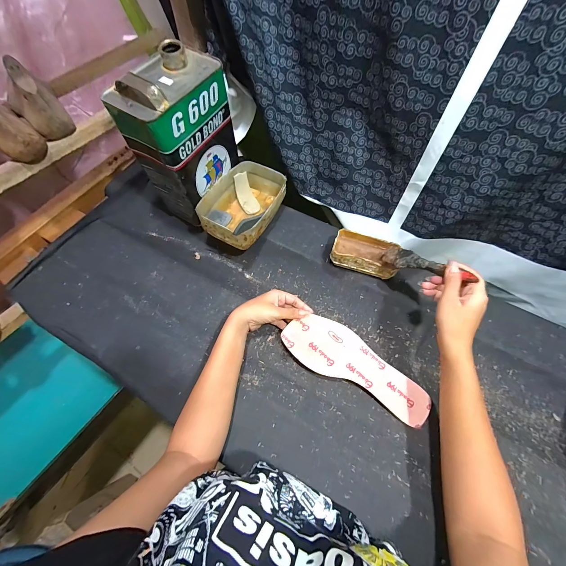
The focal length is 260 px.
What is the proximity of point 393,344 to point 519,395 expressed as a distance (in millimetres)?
213

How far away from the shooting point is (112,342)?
44.1cm

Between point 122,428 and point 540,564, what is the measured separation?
4.168 feet

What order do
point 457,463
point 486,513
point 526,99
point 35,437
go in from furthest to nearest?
point 35,437
point 526,99
point 457,463
point 486,513

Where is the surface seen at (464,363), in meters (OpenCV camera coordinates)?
(0.224, 0.099, 0.319)

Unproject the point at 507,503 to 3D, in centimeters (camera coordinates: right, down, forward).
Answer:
(23.0, 22.6, 26.5)

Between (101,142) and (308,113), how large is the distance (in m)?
0.733

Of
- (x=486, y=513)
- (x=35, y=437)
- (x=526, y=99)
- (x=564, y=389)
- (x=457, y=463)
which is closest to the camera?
(x=486, y=513)

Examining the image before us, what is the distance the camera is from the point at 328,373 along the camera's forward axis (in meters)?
0.404

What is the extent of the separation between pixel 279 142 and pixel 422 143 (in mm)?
284

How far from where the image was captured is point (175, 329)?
457 mm

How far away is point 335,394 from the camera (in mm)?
408

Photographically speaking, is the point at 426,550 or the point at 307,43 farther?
the point at 307,43

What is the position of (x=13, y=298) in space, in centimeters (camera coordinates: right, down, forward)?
(-51.1, 3.0, 49.0)

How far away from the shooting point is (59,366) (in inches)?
26.06

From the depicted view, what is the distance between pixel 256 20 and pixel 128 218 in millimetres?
448

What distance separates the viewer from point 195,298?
47.9 cm

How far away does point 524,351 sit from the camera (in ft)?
1.445

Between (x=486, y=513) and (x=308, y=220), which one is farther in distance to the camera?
(x=308, y=220)

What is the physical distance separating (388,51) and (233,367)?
1.782 ft

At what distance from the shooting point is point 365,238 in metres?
0.510

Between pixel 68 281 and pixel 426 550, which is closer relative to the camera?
pixel 426 550

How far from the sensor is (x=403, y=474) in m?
0.360
